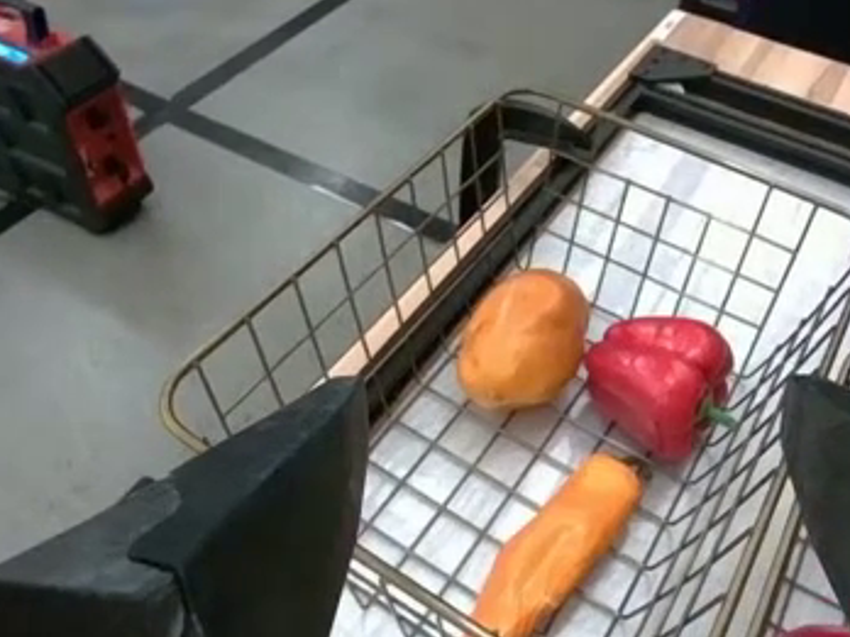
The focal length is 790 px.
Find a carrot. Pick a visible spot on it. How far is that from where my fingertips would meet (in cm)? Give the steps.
Where the fingertips would meet: at (577, 417), depth ≈ 11.0 cm
Carrot: at (545, 543), depth ≈ 35.7 cm
Forward = object depth − fingertip depth = 35.7 − 11.0 = 24.7 cm
Right of the fingertips ≈ 0.9 cm
Down from the fingertips ≈ 10.0 cm
Straight-line distance = √(forward² + right² + down²) = √(24.7² + 0.9² + 10.0²) = 26.7 cm
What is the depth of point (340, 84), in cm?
212.0
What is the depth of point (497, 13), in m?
2.428
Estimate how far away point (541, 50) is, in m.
2.296
